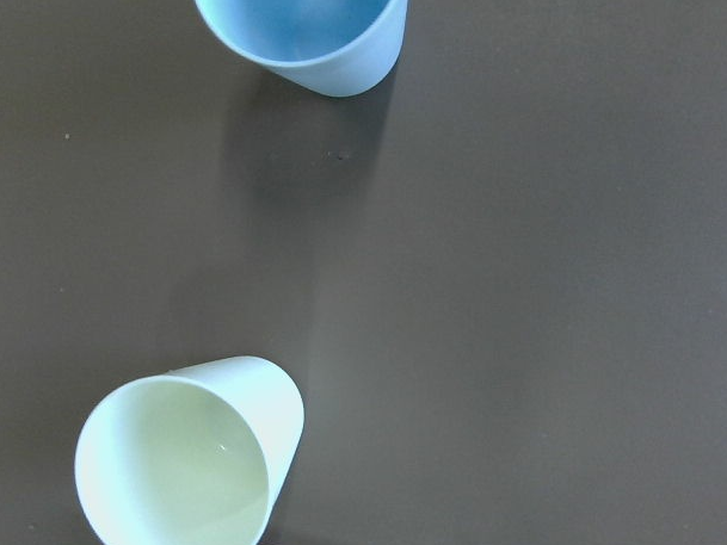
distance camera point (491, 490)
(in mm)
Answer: 262
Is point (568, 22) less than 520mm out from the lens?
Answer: Yep.
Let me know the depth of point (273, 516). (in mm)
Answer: 281
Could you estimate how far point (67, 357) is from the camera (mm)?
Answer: 293
